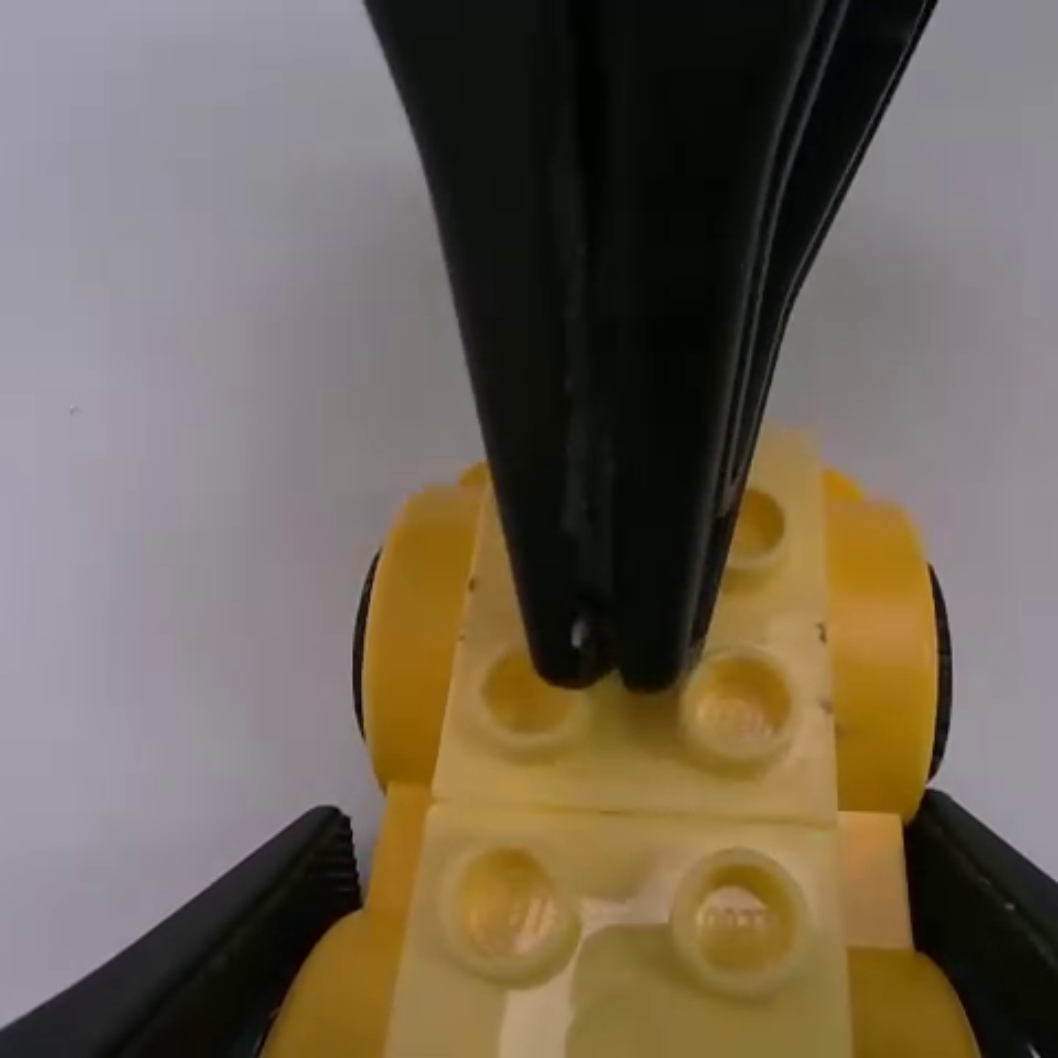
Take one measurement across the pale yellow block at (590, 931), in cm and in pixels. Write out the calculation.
Physical size ≈ 3.1 cm
Opposite edges: (408, 931), (840, 931)
Size in pixels = 840 − 408 = 432 px
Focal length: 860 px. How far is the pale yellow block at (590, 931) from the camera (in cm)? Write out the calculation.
Distance from the camera = focal length × physical size ÷ size in pixels = 860 × 3.1 ÷ 432 = 6.2 cm
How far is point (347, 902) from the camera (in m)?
0.091
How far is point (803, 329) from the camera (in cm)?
14.5
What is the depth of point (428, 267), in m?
0.156
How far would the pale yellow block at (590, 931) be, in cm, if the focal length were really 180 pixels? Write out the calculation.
Distance from the camera = focal length × physical size ÷ size in pixels = 180 × 3.1 ÷ 432 = 1.3 cm
